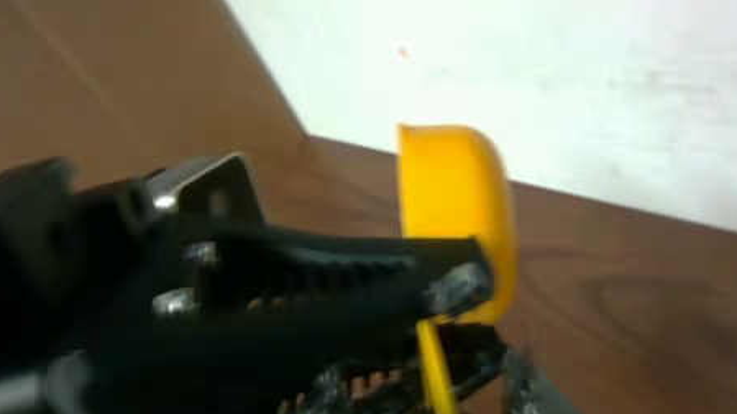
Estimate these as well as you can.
* **the spot at (608, 335) depth from viewpoint:** 16.4 inches.
* **lens-to-white wall at (680, 66) distance:** 14.3 inches.
* **distance camera to the spot at (455, 209):** 5.0 inches.
* **nearer item, the spot at (570, 35) vs the spot at (58, 0):** The spot at (570, 35).
* **farther from viewpoint the spot at (581, 406) vs the spot at (286, 36):** The spot at (286, 36).
* **estimated depth of the spot at (677, 268):** 17.0 inches.
